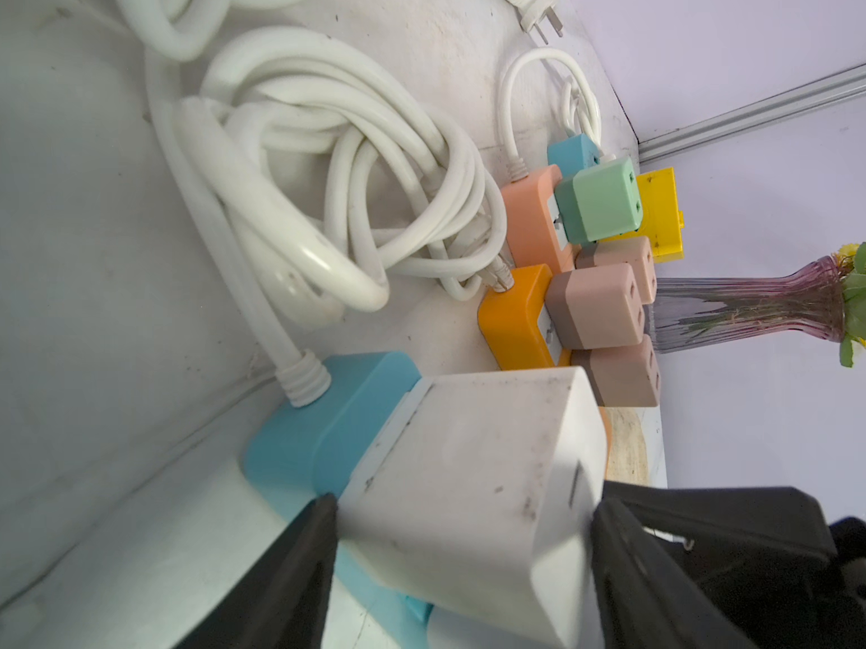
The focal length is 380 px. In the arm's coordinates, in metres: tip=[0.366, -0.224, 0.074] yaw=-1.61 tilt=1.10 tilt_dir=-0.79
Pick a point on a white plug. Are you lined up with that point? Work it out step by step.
White plug: at (463, 443)
Spot straight below the gripper: (468, 521)
Gap right in the image ≈ -0.008 m
Gap up in the image ≈ 0.019 m
Image right, in the arm's axes = (cos(yaw), sin(yaw)) = (cos(-1.61), sin(-1.61)) = (-0.039, -0.999)
Image up, in the arm's axes = (-sin(yaw), cos(yaw)) = (0.999, -0.039)
Move = gap right × image right + gap up × image up = -0.008 × (-0.039, -0.999) + 0.019 × (0.999, -0.039) = (0.019, 0.007) m
New position = tip + move = (0.366, -0.224) + (0.019, 0.007) = (0.385, -0.217) m
Distance to move = √(0.019² + 0.007²) = 0.02025 m
Lined up (within 0.02 m)? 0.02025 ≥ 0.02, so no
